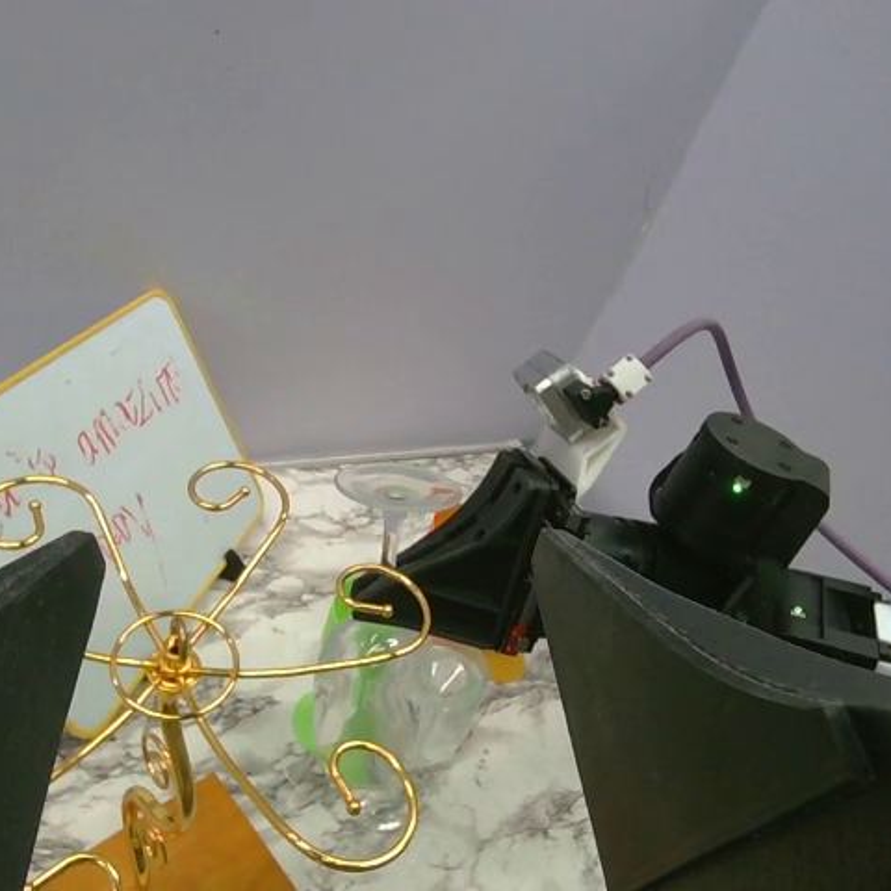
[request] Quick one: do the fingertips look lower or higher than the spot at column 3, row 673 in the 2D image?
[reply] higher
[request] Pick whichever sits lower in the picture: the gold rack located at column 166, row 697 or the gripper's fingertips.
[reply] the gold rack located at column 166, row 697
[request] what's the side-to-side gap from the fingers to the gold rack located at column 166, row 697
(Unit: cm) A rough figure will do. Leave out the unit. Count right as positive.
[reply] -8
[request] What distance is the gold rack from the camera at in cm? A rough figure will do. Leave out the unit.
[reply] 34
